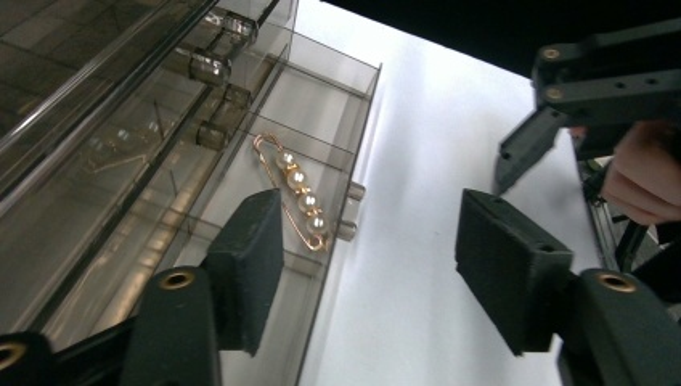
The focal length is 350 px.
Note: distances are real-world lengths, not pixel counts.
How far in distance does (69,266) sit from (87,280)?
13 millimetres

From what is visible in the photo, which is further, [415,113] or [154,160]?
[415,113]

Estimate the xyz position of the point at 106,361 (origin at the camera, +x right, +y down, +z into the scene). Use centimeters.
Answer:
(-3.9, 2.8, 5.8)

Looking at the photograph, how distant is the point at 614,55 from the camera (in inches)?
5.51

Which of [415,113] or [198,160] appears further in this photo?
[415,113]

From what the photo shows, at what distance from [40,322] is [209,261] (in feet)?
0.156

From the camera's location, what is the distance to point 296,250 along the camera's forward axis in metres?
0.177

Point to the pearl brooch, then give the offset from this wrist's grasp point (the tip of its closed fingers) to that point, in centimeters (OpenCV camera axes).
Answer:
(297, 192), offset (-3.4, -0.7, 8.4)

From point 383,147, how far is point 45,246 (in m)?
0.191

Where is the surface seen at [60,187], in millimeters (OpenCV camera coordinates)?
(-58, -1, 71)

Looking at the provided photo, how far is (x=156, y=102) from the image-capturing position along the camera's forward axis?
0.099m

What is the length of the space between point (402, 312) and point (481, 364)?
0.153 feet

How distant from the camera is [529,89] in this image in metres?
0.327

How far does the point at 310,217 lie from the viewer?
18.9 cm

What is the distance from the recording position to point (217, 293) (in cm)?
7.0

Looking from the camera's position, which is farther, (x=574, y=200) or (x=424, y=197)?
(x=574, y=200)

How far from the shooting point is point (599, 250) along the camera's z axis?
0.239 m

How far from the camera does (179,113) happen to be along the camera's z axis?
115mm

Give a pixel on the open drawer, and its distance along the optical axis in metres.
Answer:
[322, 121], 0.230 metres
